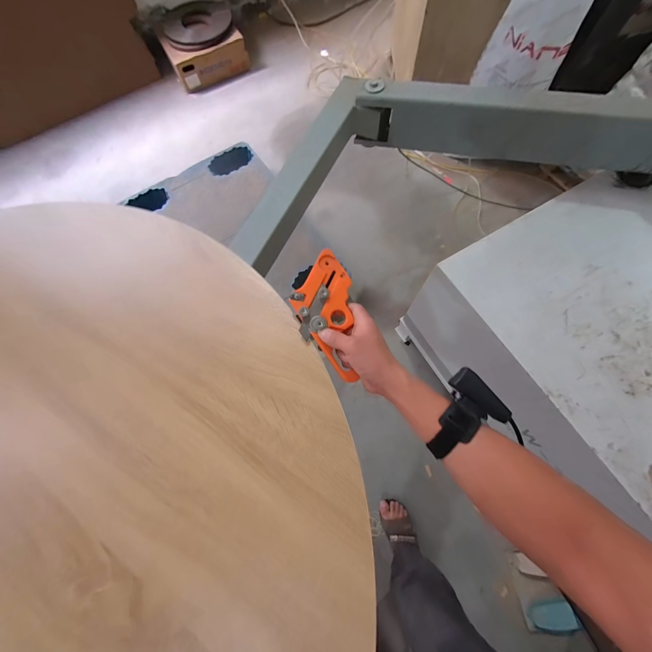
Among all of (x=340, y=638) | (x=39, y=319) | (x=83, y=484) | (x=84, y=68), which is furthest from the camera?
(x=84, y=68)

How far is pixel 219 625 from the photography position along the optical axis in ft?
0.997

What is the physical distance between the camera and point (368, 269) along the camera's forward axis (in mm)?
1392

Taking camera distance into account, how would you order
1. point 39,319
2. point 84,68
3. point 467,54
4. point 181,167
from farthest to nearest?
point 84,68, point 181,167, point 467,54, point 39,319

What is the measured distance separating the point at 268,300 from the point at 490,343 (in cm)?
56.0

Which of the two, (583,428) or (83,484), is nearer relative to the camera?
(83,484)

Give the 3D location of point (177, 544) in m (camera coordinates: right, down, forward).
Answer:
(-0.176, 0.258, 0.334)

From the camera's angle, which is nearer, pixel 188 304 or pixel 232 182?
pixel 188 304

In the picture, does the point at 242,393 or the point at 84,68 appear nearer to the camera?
the point at 242,393

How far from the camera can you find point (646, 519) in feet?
1.740

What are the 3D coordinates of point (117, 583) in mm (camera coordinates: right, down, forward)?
(-244, 301, 331)

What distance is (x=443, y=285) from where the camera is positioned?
0.739 metres

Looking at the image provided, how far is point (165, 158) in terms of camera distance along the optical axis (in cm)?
156.0

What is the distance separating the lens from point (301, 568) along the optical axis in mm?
321

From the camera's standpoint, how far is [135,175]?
5.059 feet

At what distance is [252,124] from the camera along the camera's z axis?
5.284 ft

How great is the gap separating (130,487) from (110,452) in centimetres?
5.6

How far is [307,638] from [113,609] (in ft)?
0.739

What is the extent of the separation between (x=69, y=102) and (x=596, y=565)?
2.813m

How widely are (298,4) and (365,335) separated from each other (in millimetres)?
2688

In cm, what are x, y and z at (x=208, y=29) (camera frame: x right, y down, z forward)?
(-68.1, -171.3, 163.1)

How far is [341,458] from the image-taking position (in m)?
0.354

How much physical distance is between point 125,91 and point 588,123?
2428 millimetres
